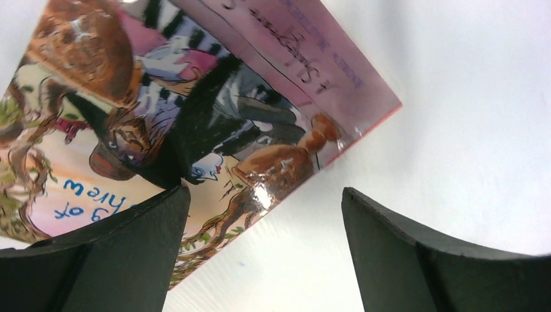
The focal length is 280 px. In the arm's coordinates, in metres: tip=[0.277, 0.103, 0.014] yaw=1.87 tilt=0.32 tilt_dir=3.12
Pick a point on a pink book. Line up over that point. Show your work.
Pink book: pixel (209, 94)
Going straight down, the gripper lands at: (263, 182)
Gap right in the picture ≈ -0.023 m
Gap up in the picture ≈ 0.052 m
Picture right, in the arm's axes = (cos(yaw), sin(yaw)) = (cos(1.87), sin(1.87)) = (-0.295, 0.956)
Picture up, in the arm's axes = (-sin(yaw), cos(yaw)) = (-0.956, -0.295)
Move = gap right × picture right + gap up × picture up = -0.023 × (-0.295, 0.956) + 0.052 × (-0.956, -0.295) = (-0.043, -0.037) m
New position = tip + move = (0.277, 0.103) + (-0.043, -0.037) = (0.234, 0.066) m
Distance to move = √((-0.043)² + (-0.037)²) = 0.057 m
Lined up before moving (within 0.02 m)? 0.057 ≥ 0.02, so no
